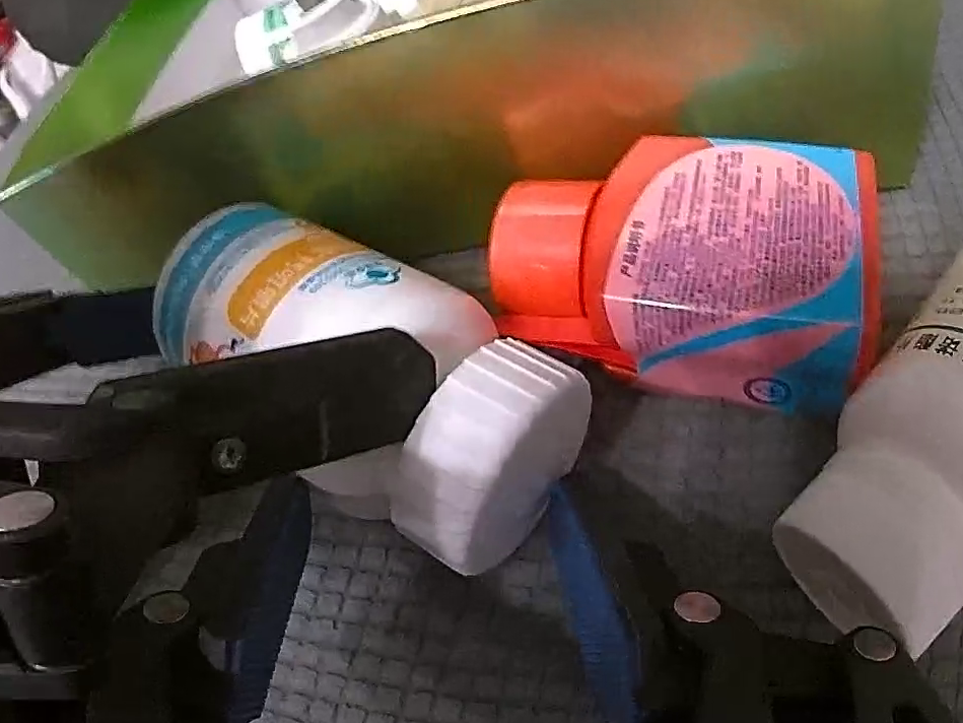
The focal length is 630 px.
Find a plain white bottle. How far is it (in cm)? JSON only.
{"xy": [888, 513], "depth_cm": 6.6}
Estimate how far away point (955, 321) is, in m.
0.073
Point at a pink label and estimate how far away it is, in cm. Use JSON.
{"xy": [736, 234], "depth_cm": 10.2}
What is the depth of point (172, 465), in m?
0.074
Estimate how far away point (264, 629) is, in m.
0.076
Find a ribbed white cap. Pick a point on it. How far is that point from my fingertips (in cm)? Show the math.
Where the fingertips would meet: at (436, 496), depth ~ 12.9 cm
Ribbed white cap: at (498, 431), depth ~ 9.4 cm
Ahead = object depth - fingertip depth = 9.4 - 12.9 = -3.5 cm
Right of the fingertips ~ 0.9 cm
Down from the fingertips ~ -2.0 cm
Total distance = sqrt(ahead**2 + right**2 + down**2) = sqrt((-3.5)**2 + 0.9**2 + (-2.0)**2) = 4.1 cm
